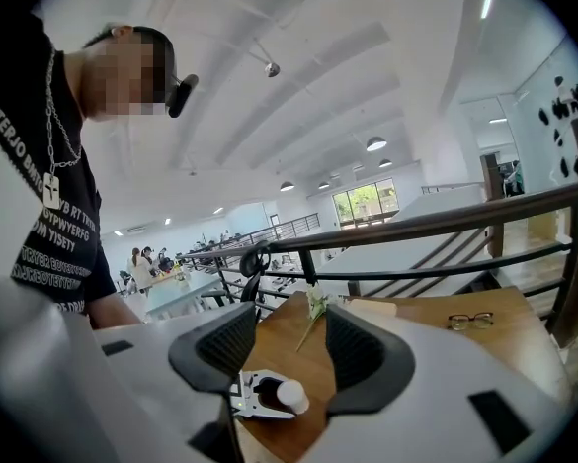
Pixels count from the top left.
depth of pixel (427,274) Depth: 0.459m.
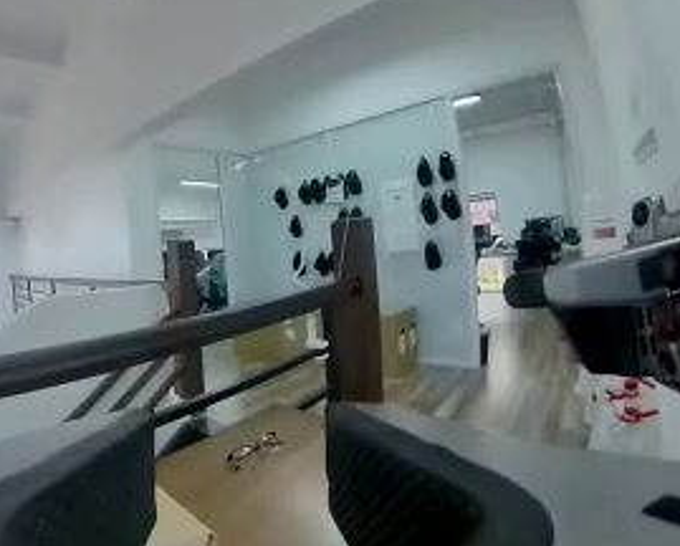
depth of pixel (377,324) Depth: 1.746m.
